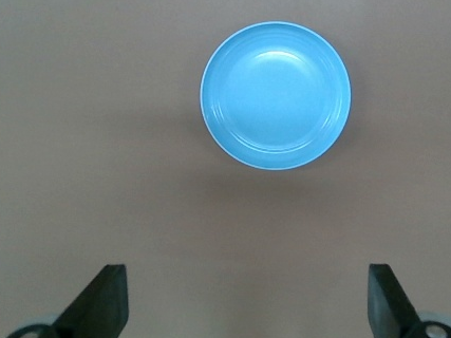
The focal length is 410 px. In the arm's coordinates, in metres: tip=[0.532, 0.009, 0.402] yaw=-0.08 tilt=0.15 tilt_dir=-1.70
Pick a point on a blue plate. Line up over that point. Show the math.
Blue plate: at (275, 82)
Going straight down, the gripper lands at: (269, 96)
Error right in the picture ≈ 0.008 m
Error up in the picture ≈ 0.018 m
Picture right, in the arm's axes = (cos(yaw), sin(yaw)) = (cos(-0.08), sin(-0.08)) = (0.997, -0.080)
Picture up, in the arm's axes = (-sin(yaw), cos(yaw)) = (0.080, 0.997)
Move = error right · picture right + error up · picture up = 0.008 · (0.997, -0.080) + 0.018 · (0.080, 0.997) = (0.009, 0.017) m
New position = tip + move = (0.532, 0.009) + (0.009, 0.017) = (0.541, 0.026) m
Length of the move = √(0.009² + 0.017²) = 0.019 m
Lined up before moving (within 0.02 m)? 0.019 < 0.02, so yes
